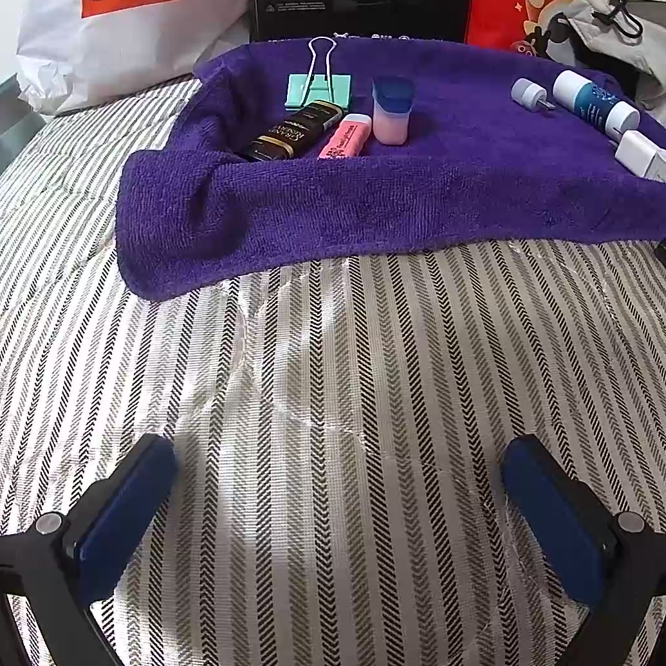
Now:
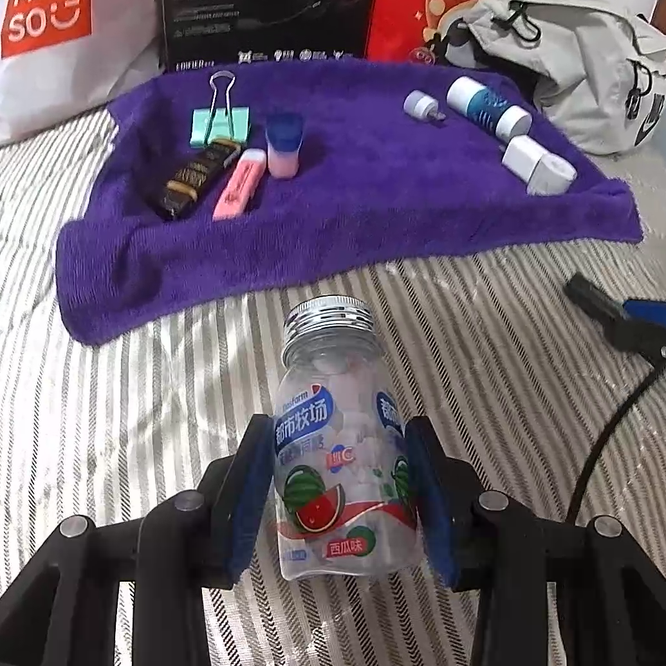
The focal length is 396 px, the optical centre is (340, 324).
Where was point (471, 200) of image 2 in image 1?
[602, 177]
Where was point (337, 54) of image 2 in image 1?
[437, 41]
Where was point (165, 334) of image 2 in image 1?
[243, 295]
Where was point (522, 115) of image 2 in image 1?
[631, 110]
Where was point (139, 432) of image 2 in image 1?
[194, 407]
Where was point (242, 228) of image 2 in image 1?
[352, 173]
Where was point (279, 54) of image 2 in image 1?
[377, 37]
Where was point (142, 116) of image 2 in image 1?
[234, 70]
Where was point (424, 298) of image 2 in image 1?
[553, 284]
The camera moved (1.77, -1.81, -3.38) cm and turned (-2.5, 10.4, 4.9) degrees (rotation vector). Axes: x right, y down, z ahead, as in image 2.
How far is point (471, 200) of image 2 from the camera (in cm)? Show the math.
Same point in image 1: (602, 177)
Lens distortion: too large to triangulate
Depth by eye ~ 19.2 cm
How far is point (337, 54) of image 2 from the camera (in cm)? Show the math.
Same point in image 1: (437, 41)
Lens distortion: too large to triangulate
Depth by eye ~ 35.0 cm
